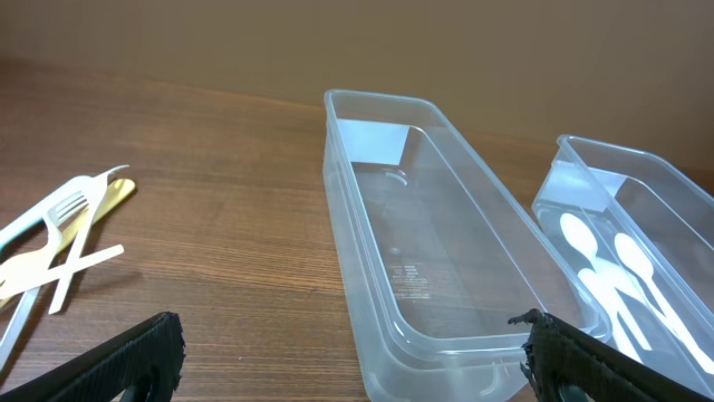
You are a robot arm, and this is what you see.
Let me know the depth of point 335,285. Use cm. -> 31.0 cm
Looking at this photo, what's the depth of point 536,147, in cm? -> 63.6 cm
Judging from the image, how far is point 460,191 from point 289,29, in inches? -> 14.1 in
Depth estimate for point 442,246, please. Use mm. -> 375 mm
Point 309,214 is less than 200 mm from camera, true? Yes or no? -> no
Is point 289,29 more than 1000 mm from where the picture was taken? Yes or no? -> no
